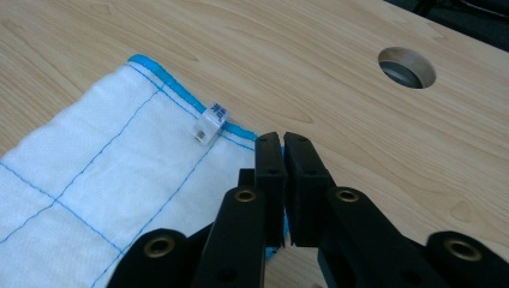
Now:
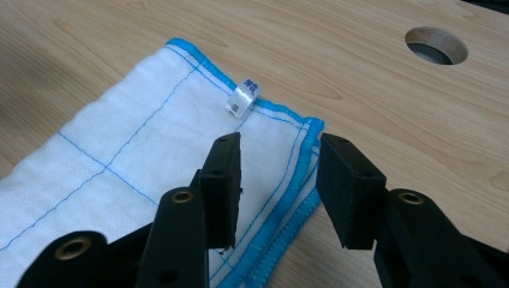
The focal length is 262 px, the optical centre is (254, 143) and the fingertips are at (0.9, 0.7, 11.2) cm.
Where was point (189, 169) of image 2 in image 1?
[149, 202]
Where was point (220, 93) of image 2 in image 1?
[186, 116]
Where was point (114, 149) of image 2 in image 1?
[66, 180]
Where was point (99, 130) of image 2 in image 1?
[47, 159]
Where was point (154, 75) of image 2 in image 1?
[113, 96]
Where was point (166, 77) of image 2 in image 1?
[127, 99]
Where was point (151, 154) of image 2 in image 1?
[108, 185]
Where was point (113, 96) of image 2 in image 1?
[66, 120]
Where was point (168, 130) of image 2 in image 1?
[127, 158]
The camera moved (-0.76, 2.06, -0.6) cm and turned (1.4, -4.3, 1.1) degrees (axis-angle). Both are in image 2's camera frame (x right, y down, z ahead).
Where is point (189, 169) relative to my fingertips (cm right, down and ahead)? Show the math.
In image 1: (149, 202)
Lens distortion: small
Corrected for the turn = (149, 202) rotated by (-1.4, 4.3, -1.1) degrees = (172, 209)
Disparity in y = 209 − 169 = 40 px
Pixels from centre = 209 − 143 = 66 px
Depth = (focal length × move down − pixels from centre × move ahead) ÷ disparity = (262 × 2.06 − 66 × (-0.6)) ÷ 40 = (539.72 − (-39.6)) ÷ 40 = 579.32 ÷ 40 = 14.5 cm
Right of the camera = (x − centre x) × depth ÷ focal length = (189 − 254) × 14.5 ÷ 262 = -3.6 cm
Down from the camera = (y − centre y) × depth ÷ focal length = (169 − 143) × 14.5 ÷ 262 = 1.4 cm
Offset = (right, down, depth) − fingertips = (-3.6, 1.4, 14.5) − (0.9, 0.7, 11.2) = (-4.5, 0.7, 3.3) cm
If I closed now, would that point be between the fingertips? no
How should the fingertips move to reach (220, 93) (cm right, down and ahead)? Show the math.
In image 1: (186, 116)
Lens distortion: small
Corrected for the turn = (186, 116) rotated by (-1.4, 4.3, -1.1) degrees = (206, 124)
Disparity in y = 124 − 93 = 31 px
Pixels from centre = 124 − 143 = -19 px
Depth = (focal length × move down − pixels from centre × move ahead) ÷ disparity = (262 × 2.06 − (-19) × (-0.6)) ÷ 31 = (539.72 − 11.4) ÷ 31 = 528.32 ÷ 31 = 17.0 cm
Right of the camera = (x − centre x) × depth ÷ focal length = (220 − 254) × 17.0 ÷ 262 = -2.2 cm
Down from the camera = (y − centre y) × depth ÷ focal length = (93 − 143) × 17.0 ÷ 262 = -3.2 cm
Offset = (right, down, depth) − fingertips = (-2.2, -3.2, 17.0) − (0.9, 0.7, 11.2) = (-3.1, -3.9, 5.8) cm
If I closed now, would that point be between the fingertips? no
